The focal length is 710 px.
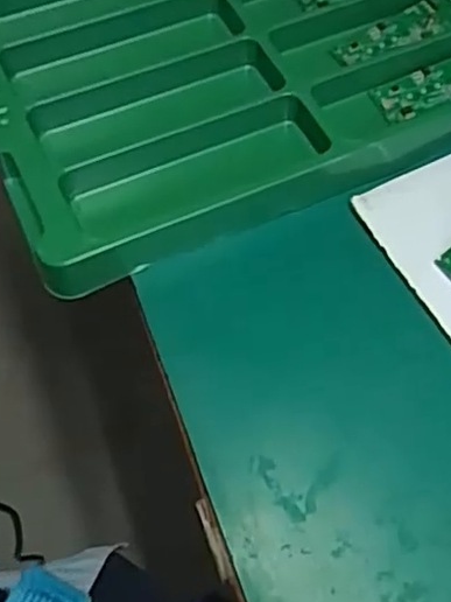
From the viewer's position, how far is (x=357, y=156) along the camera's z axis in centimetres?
30.1

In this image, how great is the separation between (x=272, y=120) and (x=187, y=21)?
0.08 m

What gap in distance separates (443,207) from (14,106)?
190mm

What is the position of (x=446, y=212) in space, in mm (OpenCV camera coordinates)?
(95, -37, 296)

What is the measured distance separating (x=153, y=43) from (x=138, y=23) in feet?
0.04

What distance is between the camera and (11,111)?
322mm

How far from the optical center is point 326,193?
1.016 ft

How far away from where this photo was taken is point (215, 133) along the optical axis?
1.050 feet

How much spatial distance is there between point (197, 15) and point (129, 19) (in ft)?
0.11

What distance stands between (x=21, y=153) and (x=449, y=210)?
182 millimetres

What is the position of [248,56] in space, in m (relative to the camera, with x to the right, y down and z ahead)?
(0.012, -0.115, 0.344)

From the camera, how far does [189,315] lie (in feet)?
0.98

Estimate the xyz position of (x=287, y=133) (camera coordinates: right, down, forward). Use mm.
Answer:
(29, -76, 329)

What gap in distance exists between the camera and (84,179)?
30.9 cm

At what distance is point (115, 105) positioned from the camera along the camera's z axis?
0.34 metres

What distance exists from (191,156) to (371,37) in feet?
0.37

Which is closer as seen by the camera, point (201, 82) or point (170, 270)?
point (170, 270)

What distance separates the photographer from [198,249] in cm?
29.8

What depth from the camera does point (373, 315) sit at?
282 mm
